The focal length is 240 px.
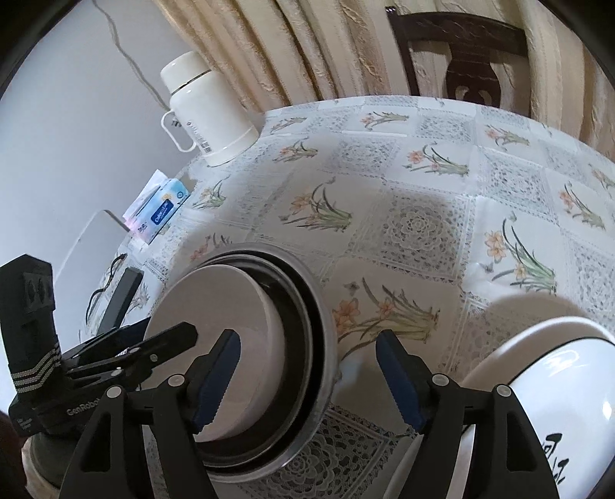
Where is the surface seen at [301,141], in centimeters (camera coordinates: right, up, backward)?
(-1.3, 21.1, -34.9)

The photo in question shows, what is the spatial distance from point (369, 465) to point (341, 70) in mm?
810

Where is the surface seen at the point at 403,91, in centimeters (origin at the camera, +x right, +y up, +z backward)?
(27.9, 53.2, -51.7)

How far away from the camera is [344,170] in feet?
0.875

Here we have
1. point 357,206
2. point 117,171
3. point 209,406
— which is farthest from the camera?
point 117,171

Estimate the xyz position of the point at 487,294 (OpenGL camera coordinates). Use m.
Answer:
(0.131, -0.018, -0.137)

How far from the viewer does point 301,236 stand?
0.230 m

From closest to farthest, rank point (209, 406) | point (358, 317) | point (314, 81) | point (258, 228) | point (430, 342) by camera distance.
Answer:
1. point (209, 406)
2. point (430, 342)
3. point (358, 317)
4. point (258, 228)
5. point (314, 81)

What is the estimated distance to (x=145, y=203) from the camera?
1.144 feet

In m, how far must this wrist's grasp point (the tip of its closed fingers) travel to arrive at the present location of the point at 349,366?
0.044

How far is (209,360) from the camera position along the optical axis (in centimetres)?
8.5

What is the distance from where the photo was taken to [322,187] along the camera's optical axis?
0.858ft

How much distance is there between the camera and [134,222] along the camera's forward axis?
0.330m

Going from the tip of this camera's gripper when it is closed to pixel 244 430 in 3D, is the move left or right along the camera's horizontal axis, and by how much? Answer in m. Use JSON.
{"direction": "left", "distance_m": 0.035}

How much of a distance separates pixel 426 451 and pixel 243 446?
0.096 m

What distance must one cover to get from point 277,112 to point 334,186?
36.6 cm

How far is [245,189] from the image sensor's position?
0.321 m

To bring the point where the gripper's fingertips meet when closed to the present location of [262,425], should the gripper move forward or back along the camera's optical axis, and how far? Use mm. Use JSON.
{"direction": "back", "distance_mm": 30}

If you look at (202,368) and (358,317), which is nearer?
(202,368)

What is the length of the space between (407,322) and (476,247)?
0.292ft

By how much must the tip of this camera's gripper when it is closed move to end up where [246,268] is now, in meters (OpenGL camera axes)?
(-0.045, 0.037, -0.030)

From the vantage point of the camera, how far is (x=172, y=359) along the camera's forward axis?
14.3 centimetres

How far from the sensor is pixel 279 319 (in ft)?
0.399

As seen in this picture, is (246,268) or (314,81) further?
(314,81)

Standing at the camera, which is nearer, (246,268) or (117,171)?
(246,268)

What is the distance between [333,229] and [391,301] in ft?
0.300

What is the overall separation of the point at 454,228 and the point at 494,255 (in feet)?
0.142
